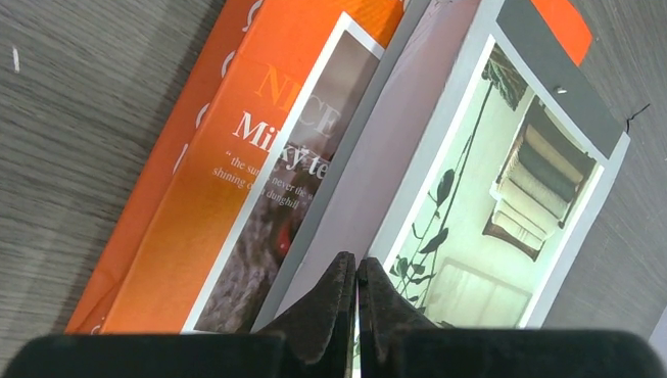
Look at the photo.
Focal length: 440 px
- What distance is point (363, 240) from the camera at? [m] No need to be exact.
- 0.15 metres.
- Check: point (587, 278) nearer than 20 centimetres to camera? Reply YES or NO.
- NO.
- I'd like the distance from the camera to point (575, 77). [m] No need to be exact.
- 0.19 metres.
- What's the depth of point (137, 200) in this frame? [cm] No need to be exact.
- 16 centimetres.
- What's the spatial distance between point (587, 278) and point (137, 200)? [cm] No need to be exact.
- 46 centimetres.
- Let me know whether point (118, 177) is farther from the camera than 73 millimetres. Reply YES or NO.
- YES.
